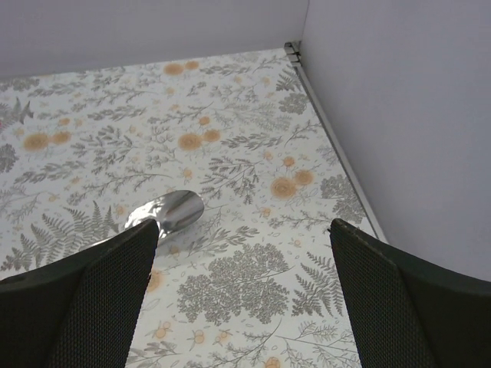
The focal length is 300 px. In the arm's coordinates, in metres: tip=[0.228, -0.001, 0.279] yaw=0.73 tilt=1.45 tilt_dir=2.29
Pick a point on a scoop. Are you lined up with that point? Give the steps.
Scoop: pixel (174, 210)
Spot straight below the gripper: (236, 320)
Error right in the picture ~ -0.083 m
Error up in the picture ~ 0.123 m
Picture right, in the arm's axes = (cos(yaw), sin(yaw)) = (cos(0.73), sin(0.73)) = (0.745, 0.667)
Picture up, in the arm's axes = (-sin(yaw), cos(yaw)) = (-0.667, 0.745)
Move = error right * picture right + error up * picture up = -0.083 * (0.745, 0.667) + 0.123 * (-0.667, 0.745) = (-0.144, 0.036) m
Goal = tip + move = (0.228, -0.001) + (-0.144, 0.036) = (0.084, 0.035) m
Length of the move = sqrt((-0.144)**2 + 0.036**2) = 0.148 m
Lined up (within 0.02 m)? 0.148 >= 0.02, so no
